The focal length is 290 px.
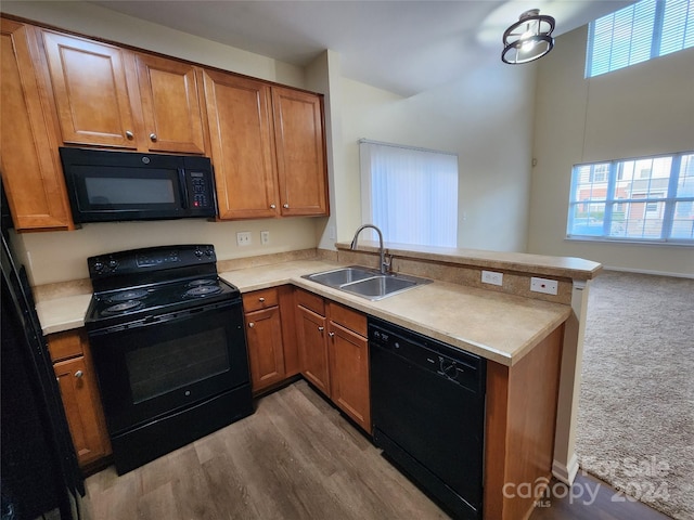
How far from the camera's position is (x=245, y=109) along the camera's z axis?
2.11 metres

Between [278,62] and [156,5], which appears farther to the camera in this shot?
[278,62]

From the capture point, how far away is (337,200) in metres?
2.62

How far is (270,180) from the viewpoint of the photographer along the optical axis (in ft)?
7.49

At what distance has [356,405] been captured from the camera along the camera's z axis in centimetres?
179

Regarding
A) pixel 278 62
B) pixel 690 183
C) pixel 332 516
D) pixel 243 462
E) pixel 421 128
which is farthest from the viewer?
pixel 690 183

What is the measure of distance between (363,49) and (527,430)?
272 cm

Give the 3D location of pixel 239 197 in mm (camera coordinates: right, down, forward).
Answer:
(-791, -457, 2150)

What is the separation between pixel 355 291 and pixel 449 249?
734 millimetres

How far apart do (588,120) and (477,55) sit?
4.63 metres

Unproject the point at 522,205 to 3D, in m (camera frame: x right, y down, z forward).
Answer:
(3.61, -1.13, 6.05)

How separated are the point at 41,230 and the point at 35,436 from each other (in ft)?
5.59

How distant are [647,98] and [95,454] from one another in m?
8.12

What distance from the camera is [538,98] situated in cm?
599

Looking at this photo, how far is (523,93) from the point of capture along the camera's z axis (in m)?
5.58

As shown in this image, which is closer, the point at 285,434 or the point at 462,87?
the point at 285,434

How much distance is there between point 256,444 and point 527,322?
167 cm

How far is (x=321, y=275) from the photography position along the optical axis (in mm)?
2217

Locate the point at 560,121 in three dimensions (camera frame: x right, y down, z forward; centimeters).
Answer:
(421, -273, 580)

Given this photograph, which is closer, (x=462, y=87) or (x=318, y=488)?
(x=318, y=488)

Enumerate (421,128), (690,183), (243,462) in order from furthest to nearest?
(690,183) > (421,128) > (243,462)

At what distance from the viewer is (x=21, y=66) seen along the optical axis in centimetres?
142

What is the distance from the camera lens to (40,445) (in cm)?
42
